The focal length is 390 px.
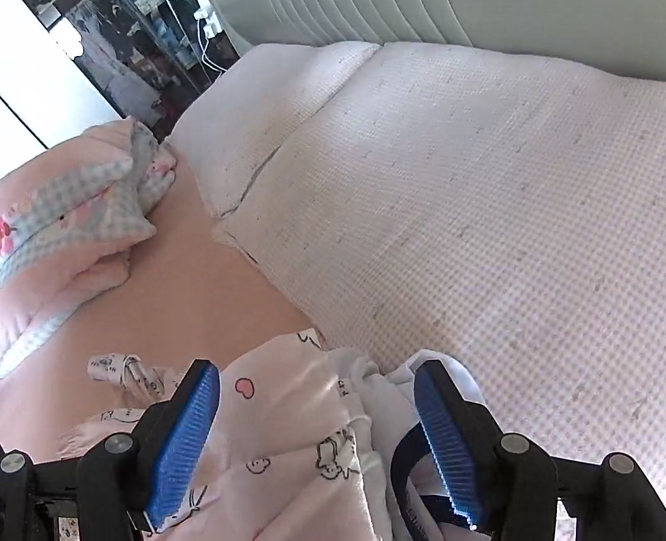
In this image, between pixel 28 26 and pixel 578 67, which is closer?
pixel 578 67

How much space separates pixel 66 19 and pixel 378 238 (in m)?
2.043

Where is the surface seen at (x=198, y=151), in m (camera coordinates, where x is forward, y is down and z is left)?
(0.832, -0.275, 0.311)

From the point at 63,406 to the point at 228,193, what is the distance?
0.502 m

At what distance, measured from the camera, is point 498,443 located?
0.242ft

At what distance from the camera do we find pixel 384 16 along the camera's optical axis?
504 millimetres

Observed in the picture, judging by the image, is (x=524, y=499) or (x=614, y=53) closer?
(x=524, y=499)

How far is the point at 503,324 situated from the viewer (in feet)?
0.756

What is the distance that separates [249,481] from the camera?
0.138 metres

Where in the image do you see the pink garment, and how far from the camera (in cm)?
(295,456), 13.8 cm

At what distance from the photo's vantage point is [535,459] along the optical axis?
0.218ft

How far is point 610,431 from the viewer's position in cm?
15.6

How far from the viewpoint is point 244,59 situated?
99.9 centimetres

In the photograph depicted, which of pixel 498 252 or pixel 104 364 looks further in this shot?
pixel 498 252

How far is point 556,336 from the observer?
0.203 meters

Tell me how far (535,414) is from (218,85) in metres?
1.101

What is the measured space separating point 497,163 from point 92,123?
1958mm

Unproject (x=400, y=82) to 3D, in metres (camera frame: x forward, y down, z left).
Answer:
(0.469, -0.249, -0.091)
